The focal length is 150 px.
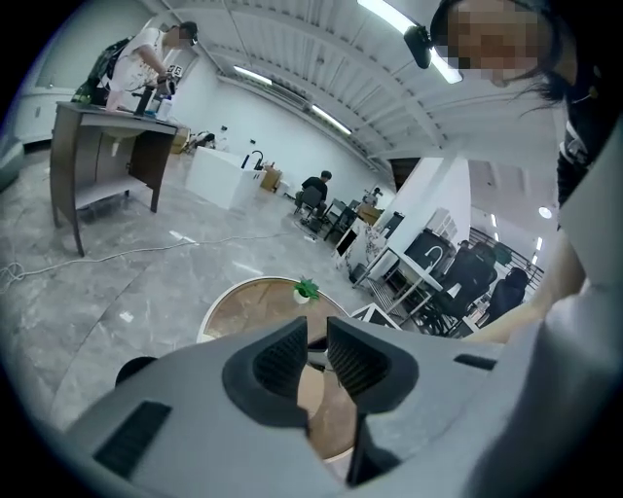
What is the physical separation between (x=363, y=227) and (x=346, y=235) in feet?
1.19

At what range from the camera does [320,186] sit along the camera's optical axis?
9.377ft

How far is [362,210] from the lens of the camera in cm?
294.8

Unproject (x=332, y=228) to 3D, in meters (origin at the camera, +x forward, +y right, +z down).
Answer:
(2.817, 0.372, -0.375)

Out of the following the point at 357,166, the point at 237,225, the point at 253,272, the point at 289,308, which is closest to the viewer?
the point at 289,308

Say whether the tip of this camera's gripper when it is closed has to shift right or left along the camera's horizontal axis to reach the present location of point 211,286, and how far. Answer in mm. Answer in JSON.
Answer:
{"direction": "left", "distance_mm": 630}

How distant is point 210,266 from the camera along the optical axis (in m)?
0.89

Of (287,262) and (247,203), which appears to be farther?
(247,203)

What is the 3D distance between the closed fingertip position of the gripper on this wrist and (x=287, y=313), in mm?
438

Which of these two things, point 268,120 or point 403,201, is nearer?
point 403,201

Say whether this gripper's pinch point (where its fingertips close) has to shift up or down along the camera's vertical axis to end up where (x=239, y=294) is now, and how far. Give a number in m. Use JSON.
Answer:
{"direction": "down", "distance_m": 0.091}

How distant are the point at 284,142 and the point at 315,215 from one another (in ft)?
8.02

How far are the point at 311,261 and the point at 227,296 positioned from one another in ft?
4.95

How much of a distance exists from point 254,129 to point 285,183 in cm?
189.4

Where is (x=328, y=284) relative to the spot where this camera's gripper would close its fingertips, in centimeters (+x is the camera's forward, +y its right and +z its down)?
(150.6, 16.4, 36.6)

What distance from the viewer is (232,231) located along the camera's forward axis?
1372 mm

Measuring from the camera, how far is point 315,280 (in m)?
1.53

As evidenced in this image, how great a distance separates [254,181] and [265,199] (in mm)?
797

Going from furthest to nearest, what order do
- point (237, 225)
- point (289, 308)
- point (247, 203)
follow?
1. point (247, 203)
2. point (237, 225)
3. point (289, 308)

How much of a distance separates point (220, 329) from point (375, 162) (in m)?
5.22

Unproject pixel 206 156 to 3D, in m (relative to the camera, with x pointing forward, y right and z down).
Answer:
(1.319, -1.229, -1.058)

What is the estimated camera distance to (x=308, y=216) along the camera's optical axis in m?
3.27

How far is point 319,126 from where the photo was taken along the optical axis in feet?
11.36

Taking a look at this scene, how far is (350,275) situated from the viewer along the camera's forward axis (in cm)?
211.7

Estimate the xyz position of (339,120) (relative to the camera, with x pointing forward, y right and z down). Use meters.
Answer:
(2.967, 0.649, -3.187)

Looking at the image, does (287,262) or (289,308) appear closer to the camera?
(289,308)

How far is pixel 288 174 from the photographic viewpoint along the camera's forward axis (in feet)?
13.65
